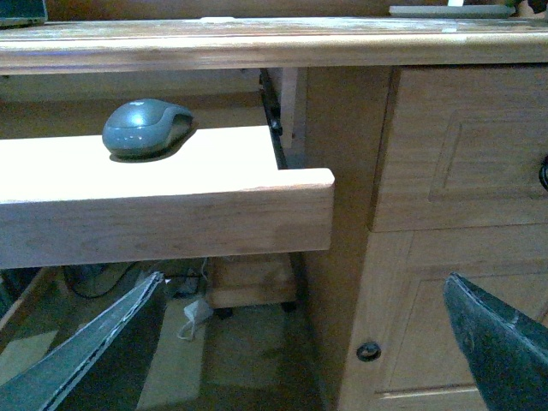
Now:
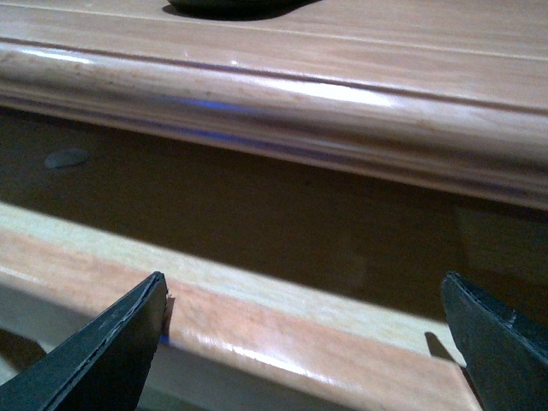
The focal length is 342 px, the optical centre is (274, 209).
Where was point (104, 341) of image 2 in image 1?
on the gripper
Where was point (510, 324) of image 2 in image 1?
on the gripper
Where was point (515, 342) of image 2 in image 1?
on the gripper
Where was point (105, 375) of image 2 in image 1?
on the gripper
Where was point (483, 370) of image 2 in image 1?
on the gripper
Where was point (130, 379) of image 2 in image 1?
on the gripper
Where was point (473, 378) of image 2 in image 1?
on the gripper
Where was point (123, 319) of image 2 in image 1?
on the gripper
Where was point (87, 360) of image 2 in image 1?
on the gripper
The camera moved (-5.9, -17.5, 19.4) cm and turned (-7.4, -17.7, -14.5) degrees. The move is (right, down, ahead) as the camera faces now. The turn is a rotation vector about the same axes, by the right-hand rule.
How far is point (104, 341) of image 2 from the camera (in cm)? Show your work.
In image 1: it moves with the camera, so can't triangulate
Depth by eye: about 7.1 cm
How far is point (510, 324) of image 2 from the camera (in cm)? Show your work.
In image 1: it moves with the camera, so can't triangulate
Depth by eye: about 7.7 cm
